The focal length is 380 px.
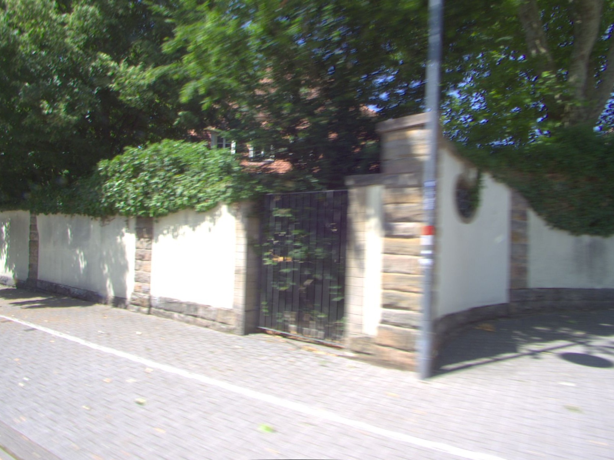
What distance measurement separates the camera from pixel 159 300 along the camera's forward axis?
6.97 m

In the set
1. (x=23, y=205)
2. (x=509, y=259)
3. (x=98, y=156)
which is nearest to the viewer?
(x=509, y=259)

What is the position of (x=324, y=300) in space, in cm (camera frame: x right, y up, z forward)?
(29, -114, 628)

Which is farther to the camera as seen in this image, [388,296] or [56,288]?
[56,288]

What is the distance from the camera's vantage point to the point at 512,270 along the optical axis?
7202 mm

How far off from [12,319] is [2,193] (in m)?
7.28

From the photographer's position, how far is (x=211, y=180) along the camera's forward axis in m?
6.41

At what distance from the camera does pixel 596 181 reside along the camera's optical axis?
7.96 meters

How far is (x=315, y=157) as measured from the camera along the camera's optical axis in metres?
6.67

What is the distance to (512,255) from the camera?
7.25 m

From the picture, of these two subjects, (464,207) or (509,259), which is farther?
(509,259)

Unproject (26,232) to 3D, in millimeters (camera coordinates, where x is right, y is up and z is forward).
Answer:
(-8222, -69, 10780)

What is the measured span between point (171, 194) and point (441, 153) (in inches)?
178

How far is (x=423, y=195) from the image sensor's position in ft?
14.2

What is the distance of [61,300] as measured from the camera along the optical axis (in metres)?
8.61

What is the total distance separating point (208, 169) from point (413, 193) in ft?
12.0

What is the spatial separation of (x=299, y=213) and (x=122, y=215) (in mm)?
4270

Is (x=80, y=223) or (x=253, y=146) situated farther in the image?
(x=80, y=223)

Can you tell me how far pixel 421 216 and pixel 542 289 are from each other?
4854mm

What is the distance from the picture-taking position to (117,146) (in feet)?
38.4

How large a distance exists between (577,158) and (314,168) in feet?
18.4

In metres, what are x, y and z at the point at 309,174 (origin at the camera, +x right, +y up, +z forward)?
(0.04, 0.82, 5.87)

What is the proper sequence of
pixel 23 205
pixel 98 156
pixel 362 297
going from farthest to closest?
pixel 23 205, pixel 98 156, pixel 362 297
